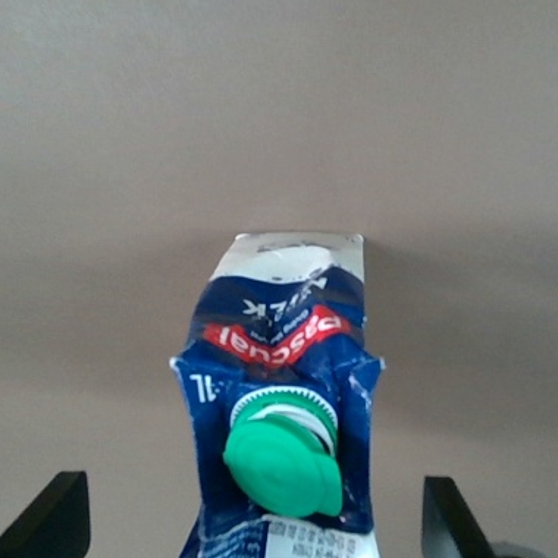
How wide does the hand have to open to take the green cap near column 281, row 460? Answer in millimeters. 31 mm
